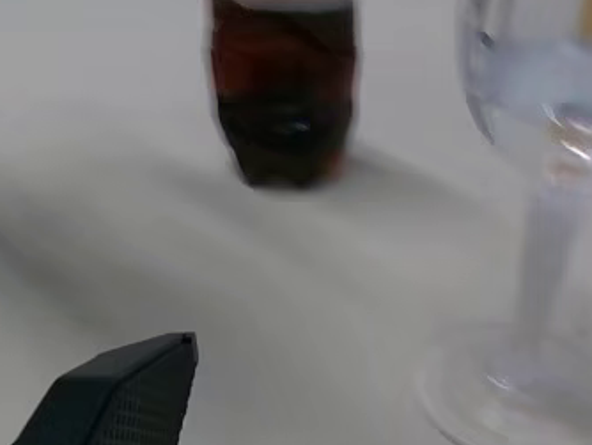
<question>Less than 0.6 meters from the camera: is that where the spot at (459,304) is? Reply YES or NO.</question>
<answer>YES.</answer>
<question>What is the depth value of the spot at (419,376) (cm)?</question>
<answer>Roughly 24.9 centimeters.</answer>
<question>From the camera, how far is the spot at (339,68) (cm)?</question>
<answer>Roughly 33.5 centimeters.</answer>
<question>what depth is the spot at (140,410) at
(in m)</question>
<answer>Roughly 0.080 meters.</answer>
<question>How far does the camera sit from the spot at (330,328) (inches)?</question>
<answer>Roughly 10.7 inches.</answer>
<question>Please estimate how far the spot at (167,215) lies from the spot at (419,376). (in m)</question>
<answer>Roughly 0.152 meters.</answer>
